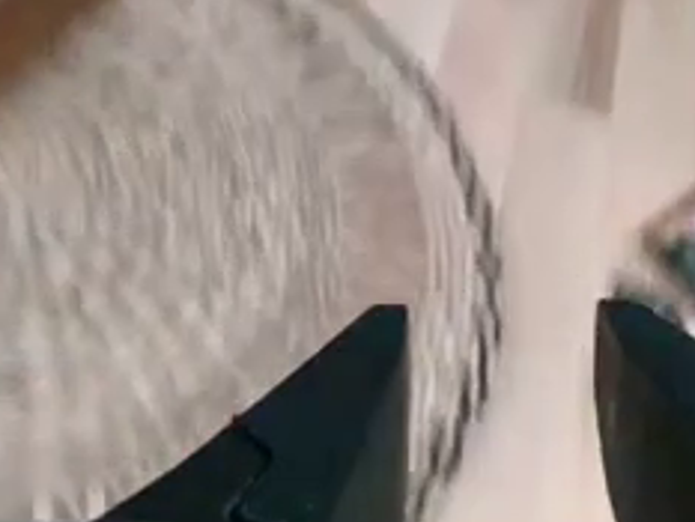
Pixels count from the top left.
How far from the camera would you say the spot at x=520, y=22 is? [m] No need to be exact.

About 0.48 m from the camera.

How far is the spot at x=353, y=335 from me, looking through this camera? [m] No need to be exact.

I'd say 0.10 m.

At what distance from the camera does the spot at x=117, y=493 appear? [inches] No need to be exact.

The camera is 11 in from the spot at x=117, y=493.

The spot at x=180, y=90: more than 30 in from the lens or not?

no

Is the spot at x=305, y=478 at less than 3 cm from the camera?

no

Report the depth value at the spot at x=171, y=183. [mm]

About 362 mm from the camera.

